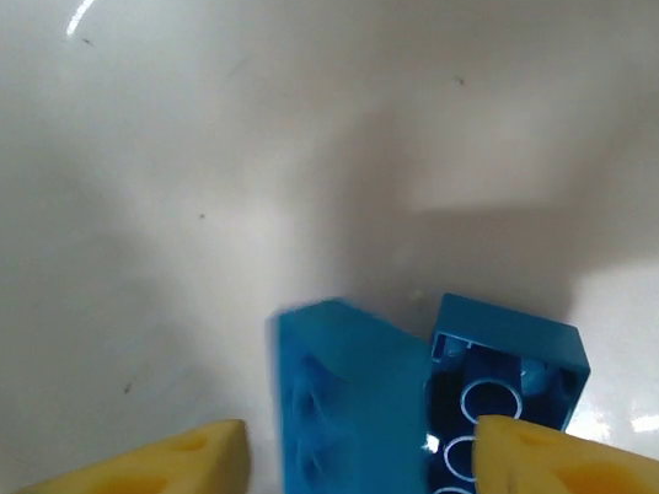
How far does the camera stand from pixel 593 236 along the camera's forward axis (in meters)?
0.10

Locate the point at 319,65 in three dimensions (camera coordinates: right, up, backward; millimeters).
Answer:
(-2, 42, -112)

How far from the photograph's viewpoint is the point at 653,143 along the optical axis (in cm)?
9.4

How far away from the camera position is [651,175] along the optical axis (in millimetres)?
95

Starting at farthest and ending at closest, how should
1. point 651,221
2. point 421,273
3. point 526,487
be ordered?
point 421,273 → point 651,221 → point 526,487

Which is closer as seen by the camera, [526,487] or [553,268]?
[526,487]

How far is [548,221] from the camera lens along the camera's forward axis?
0.346ft

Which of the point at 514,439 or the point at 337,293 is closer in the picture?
the point at 514,439

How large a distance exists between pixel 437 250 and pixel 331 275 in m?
0.03

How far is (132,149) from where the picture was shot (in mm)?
132

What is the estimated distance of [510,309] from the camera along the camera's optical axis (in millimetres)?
115

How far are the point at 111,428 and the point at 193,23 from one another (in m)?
0.10

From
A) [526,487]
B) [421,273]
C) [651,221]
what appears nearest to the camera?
[526,487]

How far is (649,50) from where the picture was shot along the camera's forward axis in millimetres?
90

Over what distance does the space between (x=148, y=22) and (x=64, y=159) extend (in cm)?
4.1

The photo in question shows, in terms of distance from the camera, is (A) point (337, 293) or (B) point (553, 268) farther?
(A) point (337, 293)

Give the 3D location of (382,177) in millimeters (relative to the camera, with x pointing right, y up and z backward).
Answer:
(13, 17, -116)

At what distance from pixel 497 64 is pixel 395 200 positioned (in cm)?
3.7

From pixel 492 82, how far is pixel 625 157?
0.104ft

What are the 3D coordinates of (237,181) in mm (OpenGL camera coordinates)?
(-24, 17, -129)

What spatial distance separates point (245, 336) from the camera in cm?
14.2

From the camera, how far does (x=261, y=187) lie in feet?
0.42

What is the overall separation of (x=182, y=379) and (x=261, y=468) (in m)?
0.04
